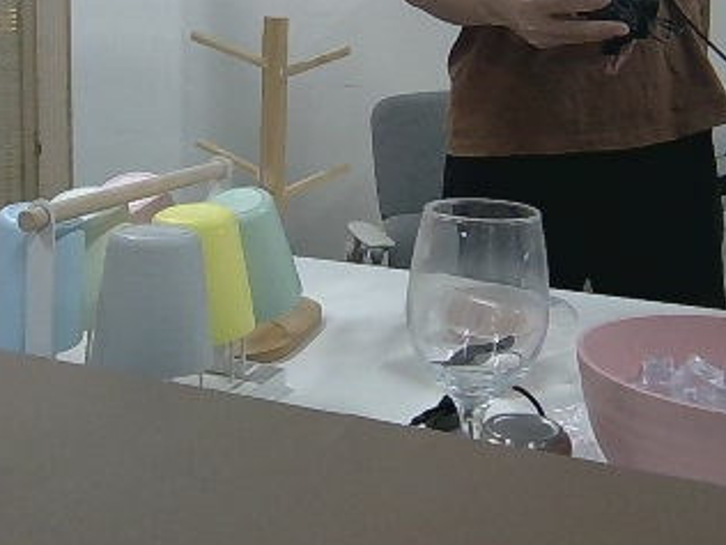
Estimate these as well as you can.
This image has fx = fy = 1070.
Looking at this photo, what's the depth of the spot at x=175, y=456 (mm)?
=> Close to 477 millimetres.
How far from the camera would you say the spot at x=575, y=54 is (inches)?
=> About 55.5 inches from the camera.
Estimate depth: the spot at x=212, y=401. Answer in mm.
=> Estimated at 541 millimetres.
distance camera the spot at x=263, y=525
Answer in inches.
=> About 16.5 inches from the camera.
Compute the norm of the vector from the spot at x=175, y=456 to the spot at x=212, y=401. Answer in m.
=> Close to 0.067 metres.
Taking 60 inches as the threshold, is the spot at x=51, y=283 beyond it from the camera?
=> No
